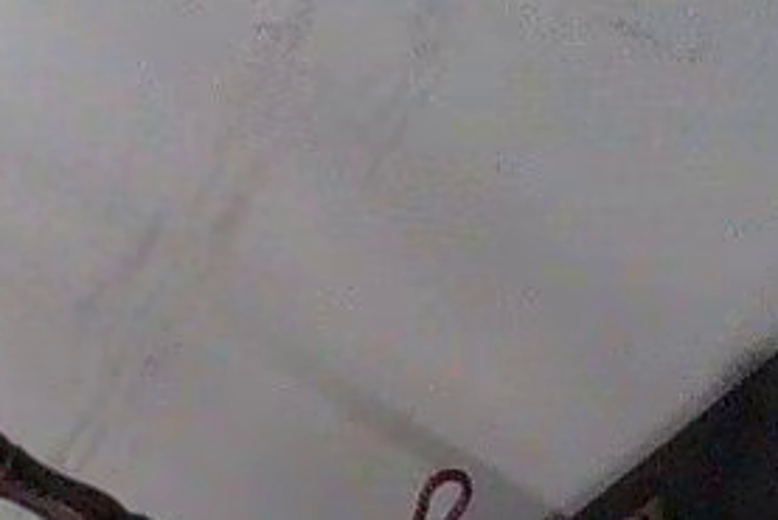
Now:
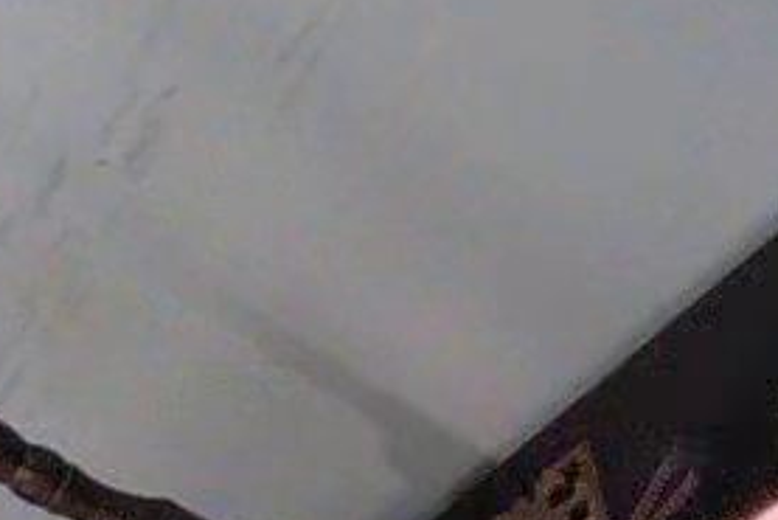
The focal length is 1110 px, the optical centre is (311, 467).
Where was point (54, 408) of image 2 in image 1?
[138, 464]
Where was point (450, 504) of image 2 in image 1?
out of view
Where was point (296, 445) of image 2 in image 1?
[370, 499]
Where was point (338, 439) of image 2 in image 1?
[411, 494]
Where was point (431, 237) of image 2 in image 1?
[504, 302]
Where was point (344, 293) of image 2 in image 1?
[419, 355]
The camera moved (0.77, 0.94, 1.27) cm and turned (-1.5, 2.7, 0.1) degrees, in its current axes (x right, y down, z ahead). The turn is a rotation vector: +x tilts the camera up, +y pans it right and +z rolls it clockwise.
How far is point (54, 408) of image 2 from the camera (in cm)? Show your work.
Same point in image 1: (138, 464)
Lens distortion: small
Without the rotation = (138, 464) rotated by (1.5, -2.7, -0.1) degrees = (84, 435)
Parallax in x = 84 - 54 = 30 px
Pixels from centre = 84 - 311 = -227 px
Depth = (focal length × move right - pixels from centre × move ahead) / parallax = (1110 × 0.77 - (-227) × 1.27) / 30 = (854.7 - (-288.29)) / 30 = 1142.99 / 30 = 38.1 cm
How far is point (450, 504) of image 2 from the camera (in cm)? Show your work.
Same point in image 1: out of view, so can't triangulate
Estimated depth ≈ 41.8 cm
